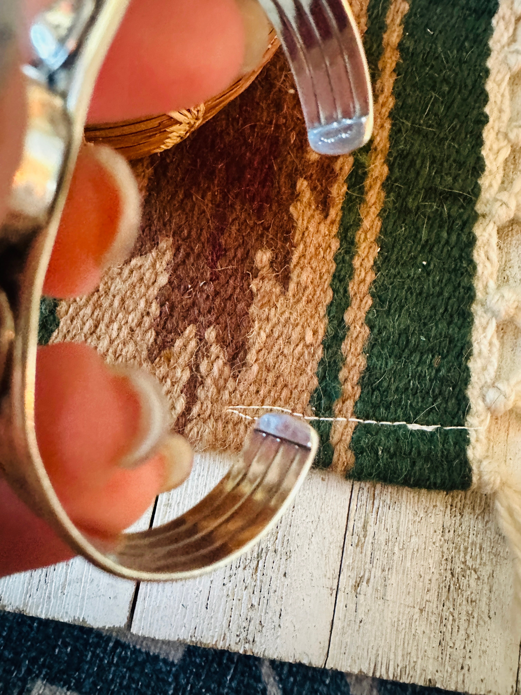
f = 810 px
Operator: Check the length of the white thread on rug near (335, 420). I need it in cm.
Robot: Roughly 8.5 centimetres.
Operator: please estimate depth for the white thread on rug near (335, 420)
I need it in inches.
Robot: Roughly 11.2 inches.
